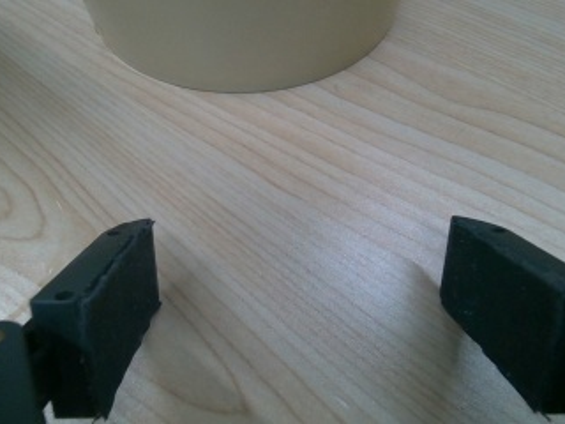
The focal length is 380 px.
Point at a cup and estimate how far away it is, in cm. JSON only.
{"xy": [233, 46], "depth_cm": 12.2}
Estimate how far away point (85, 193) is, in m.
0.119
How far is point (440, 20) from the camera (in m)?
0.160
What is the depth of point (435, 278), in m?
0.106
